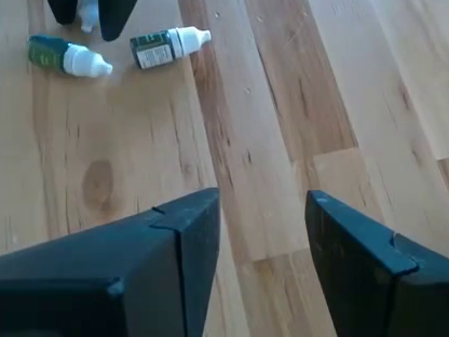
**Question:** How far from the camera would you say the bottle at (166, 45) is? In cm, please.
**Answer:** Looks like 21.2 cm.

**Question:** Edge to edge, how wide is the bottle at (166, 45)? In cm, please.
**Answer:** I'd put it at 1.8 cm.

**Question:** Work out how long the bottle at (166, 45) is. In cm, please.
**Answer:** About 5.0 cm.

